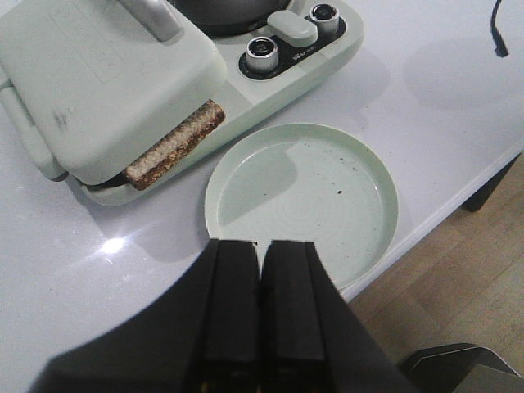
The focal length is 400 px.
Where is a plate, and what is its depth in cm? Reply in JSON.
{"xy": [303, 182], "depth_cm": 41.1}
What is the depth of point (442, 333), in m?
1.037
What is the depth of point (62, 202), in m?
0.424
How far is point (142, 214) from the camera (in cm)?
41.1
